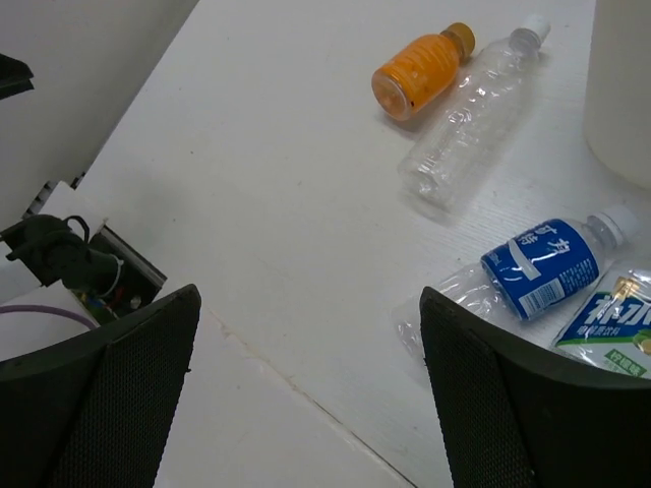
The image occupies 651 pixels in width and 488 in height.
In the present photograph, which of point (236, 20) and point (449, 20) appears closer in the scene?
point (449, 20)

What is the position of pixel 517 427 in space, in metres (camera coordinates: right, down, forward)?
(0.035, 0.032, 0.072)

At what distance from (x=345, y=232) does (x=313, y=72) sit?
0.836ft

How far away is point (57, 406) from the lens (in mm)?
72

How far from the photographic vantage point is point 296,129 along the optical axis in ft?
1.779

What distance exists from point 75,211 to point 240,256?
1.289 ft

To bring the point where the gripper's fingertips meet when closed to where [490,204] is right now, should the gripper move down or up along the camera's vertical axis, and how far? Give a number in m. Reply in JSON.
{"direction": "up", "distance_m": 0.062}

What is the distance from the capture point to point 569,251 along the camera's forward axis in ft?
0.990

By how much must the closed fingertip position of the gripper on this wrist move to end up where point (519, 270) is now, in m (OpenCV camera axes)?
(0.158, 0.000, 0.162)

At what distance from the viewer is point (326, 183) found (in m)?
0.494

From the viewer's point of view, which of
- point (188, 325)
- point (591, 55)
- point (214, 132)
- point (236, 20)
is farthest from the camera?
point (236, 20)

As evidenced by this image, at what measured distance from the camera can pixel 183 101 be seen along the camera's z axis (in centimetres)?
67.5

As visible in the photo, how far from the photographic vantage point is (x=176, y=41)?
2.439 ft

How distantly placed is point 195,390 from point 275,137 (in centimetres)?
34.7

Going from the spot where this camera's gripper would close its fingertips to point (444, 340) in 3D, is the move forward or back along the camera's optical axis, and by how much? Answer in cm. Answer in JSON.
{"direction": "back", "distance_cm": 3.2}

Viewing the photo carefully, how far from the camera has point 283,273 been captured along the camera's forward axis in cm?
48.1

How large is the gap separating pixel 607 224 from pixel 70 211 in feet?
2.608

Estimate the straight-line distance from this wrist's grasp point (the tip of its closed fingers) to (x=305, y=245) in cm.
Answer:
33.2

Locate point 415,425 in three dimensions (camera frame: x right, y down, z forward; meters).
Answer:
(0.083, 0.163, 0.368)

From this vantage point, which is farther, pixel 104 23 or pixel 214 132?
pixel 104 23

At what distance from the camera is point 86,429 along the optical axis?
0.080 meters

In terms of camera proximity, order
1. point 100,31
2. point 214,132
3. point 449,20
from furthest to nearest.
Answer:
point 100,31, point 214,132, point 449,20

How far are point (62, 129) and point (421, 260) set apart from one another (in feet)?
2.413

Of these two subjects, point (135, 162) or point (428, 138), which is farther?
point (135, 162)

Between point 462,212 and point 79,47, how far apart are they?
0.739 meters

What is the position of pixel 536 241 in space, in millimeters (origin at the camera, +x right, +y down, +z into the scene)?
(168, -7, 315)

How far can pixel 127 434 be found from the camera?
9.6 centimetres
